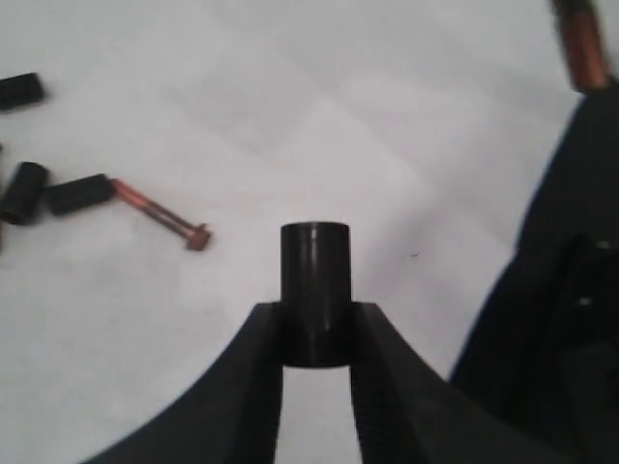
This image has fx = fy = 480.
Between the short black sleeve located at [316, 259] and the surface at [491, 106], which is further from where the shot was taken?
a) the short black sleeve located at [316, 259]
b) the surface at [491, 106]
b)
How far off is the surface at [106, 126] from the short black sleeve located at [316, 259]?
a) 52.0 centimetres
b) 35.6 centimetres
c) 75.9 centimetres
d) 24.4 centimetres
d)
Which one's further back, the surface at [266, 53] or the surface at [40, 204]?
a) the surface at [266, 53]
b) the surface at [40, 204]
a)
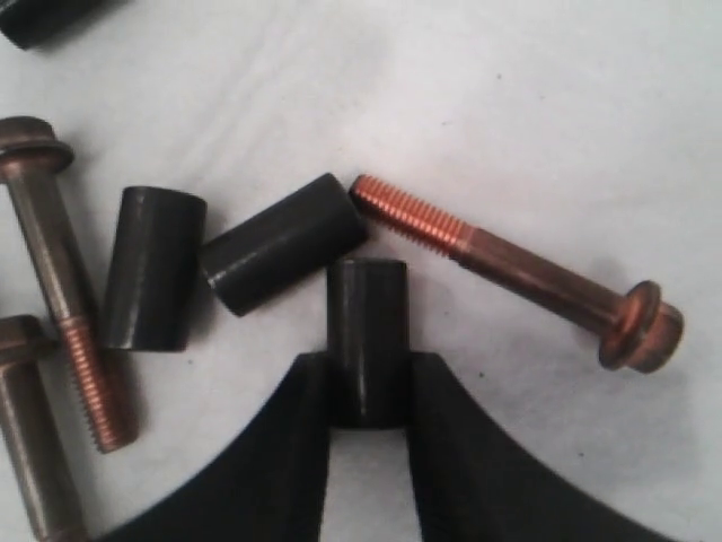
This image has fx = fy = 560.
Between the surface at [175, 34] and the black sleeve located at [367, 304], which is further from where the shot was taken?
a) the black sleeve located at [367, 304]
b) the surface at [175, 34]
b)
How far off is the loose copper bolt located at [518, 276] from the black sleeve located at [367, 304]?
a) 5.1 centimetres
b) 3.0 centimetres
b)
